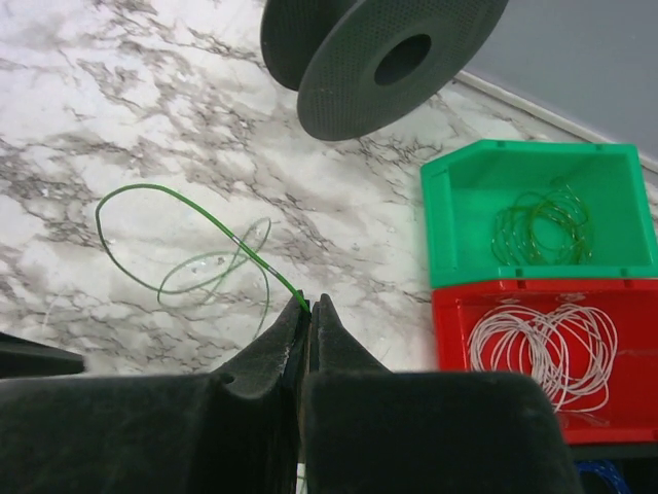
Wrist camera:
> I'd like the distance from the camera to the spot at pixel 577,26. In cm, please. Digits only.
36.9
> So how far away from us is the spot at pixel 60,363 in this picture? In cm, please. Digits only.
14.2
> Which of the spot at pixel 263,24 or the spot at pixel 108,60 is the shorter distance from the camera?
spot at pixel 263,24
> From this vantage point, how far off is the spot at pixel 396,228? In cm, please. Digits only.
40.5
